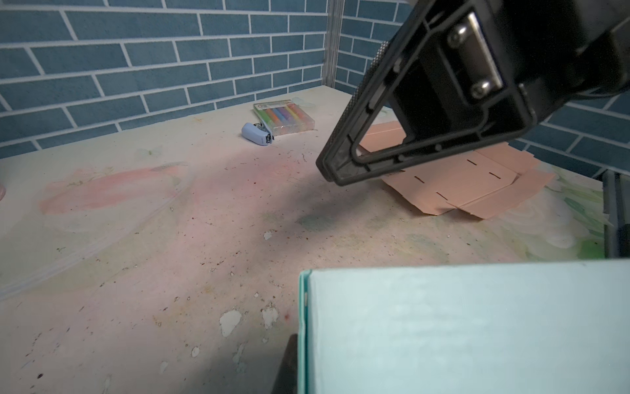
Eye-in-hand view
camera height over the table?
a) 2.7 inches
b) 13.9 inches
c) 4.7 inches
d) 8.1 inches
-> d) 8.1 inches
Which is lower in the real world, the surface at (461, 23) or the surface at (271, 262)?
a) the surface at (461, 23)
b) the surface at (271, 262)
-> b) the surface at (271, 262)
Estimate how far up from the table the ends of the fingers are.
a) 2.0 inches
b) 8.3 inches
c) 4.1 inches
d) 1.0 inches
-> c) 4.1 inches
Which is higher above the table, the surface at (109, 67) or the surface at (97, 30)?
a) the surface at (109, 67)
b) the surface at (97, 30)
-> b) the surface at (97, 30)
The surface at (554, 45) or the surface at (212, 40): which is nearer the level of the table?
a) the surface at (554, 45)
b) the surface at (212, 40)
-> b) the surface at (212, 40)
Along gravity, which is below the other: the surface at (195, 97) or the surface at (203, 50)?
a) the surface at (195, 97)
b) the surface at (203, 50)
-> a) the surface at (195, 97)
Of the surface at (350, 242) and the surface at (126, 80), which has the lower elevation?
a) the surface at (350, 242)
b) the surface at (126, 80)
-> a) the surface at (350, 242)
